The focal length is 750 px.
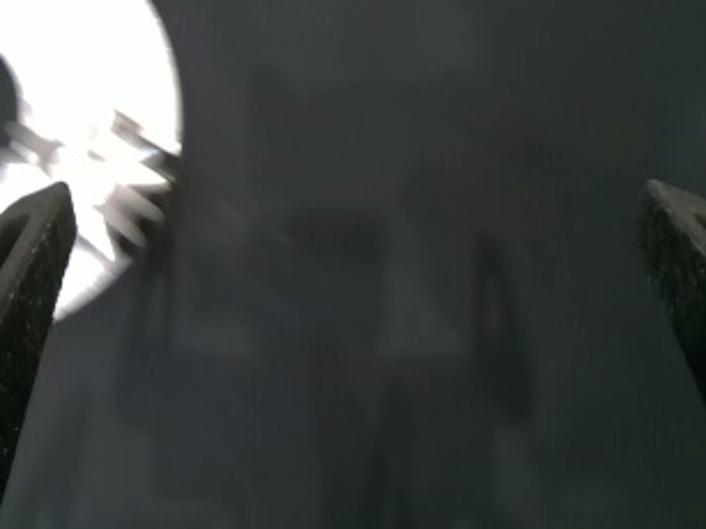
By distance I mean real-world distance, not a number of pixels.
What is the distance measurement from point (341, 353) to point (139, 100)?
10.1 centimetres

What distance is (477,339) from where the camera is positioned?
0.240 metres

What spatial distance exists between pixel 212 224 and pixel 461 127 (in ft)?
0.274

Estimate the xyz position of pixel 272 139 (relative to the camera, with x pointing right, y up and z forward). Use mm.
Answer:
(-26, 40, 233)

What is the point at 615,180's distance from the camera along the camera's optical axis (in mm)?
240

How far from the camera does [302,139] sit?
0.765ft

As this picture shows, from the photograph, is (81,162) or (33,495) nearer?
(81,162)

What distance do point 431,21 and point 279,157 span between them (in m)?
0.063

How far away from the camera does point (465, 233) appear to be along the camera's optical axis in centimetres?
23.8

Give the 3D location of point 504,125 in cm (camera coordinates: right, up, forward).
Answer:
(4.7, 4.4, 23.7)

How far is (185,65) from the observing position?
22.9cm

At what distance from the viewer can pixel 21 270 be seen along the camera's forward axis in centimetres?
10.1

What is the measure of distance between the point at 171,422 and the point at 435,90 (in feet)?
0.440

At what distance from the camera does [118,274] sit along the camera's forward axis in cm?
23.2

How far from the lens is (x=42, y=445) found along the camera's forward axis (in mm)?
234

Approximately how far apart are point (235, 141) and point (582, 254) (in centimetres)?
11.4

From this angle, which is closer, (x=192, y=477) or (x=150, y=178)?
(x=150, y=178)

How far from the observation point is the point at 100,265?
22.4 centimetres

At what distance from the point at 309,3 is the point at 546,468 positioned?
16.4cm

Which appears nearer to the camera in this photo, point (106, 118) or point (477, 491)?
point (106, 118)

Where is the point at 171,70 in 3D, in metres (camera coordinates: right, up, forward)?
(-0.057, 0.061, 0.226)
